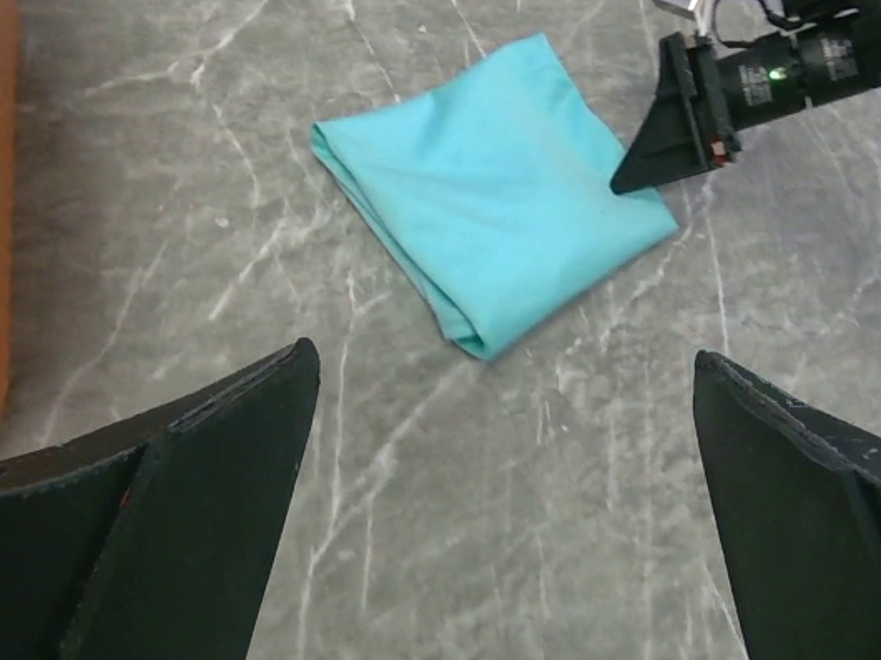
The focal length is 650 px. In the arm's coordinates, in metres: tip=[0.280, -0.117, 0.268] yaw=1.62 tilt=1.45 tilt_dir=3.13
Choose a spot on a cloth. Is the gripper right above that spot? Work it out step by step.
Cloth: pixel (477, 177)
Where the gripper would land: (335, 544)
Error right in the picture ≈ 0.054 m
Error up in the picture ≈ 0.249 m
Picture right, in the arm's axes = (cos(yaw), sin(yaw)) = (cos(1.62), sin(1.62)) = (-0.049, 0.999)
Picture up, in the arm's axes = (-sin(yaw), cos(yaw)) = (-0.999, -0.049)
Move = error right × picture right + error up × picture up = 0.054 × (-0.049, 0.999) + 0.249 × (-0.999, -0.049) = (-0.251, 0.042) m
Target = tip + move = (0.280, -0.117) + (-0.251, 0.042) = (0.029, -0.075) m
Length of the move = √((-0.251)² + 0.042²) = 0.254 m
Lined up (within 0.02 m)? 0.254 ≥ 0.02, so no
